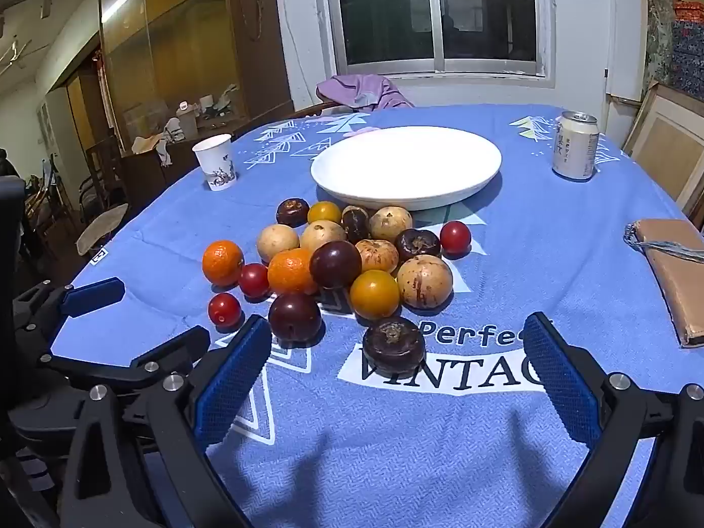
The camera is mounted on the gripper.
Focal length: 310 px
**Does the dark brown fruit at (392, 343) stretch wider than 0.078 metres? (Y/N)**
N

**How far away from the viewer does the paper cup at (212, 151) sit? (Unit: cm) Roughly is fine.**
The depth is 44 centimetres.

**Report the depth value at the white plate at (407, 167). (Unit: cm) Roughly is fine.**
That's 45 centimetres.

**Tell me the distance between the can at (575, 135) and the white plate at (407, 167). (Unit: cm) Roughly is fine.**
25 centimetres or so.

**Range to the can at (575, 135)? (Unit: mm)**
I'd say 361 millimetres.

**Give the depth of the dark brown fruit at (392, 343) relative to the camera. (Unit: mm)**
The dark brown fruit at (392, 343) sits about 194 millimetres away.

